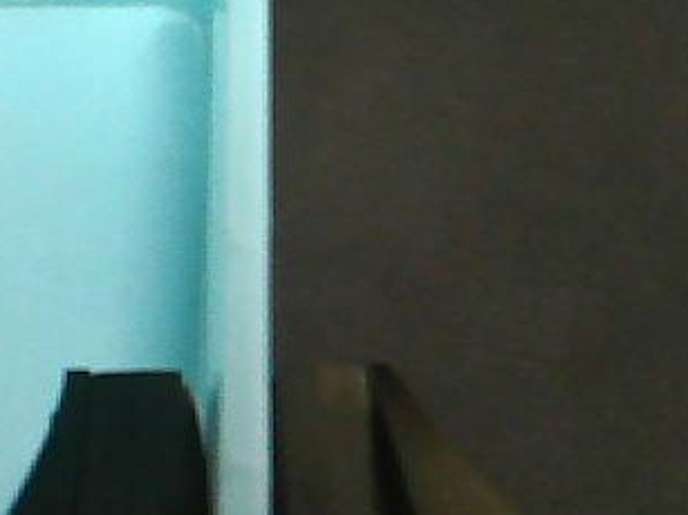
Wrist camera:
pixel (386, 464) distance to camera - 9.8 centimeters.
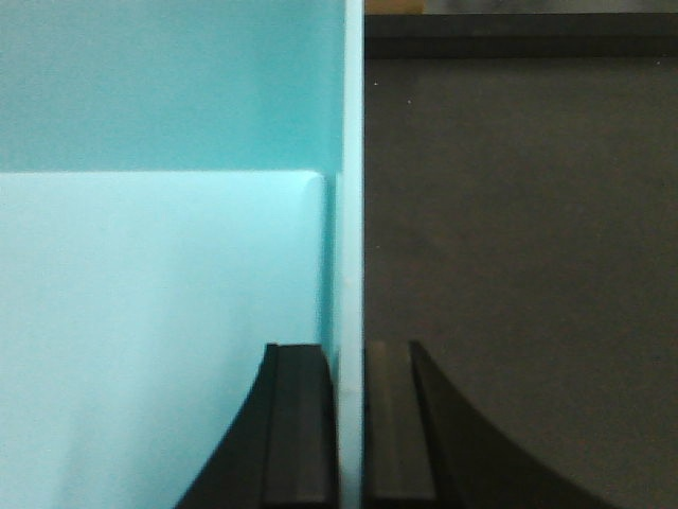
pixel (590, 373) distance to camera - 48.7 centimeters.
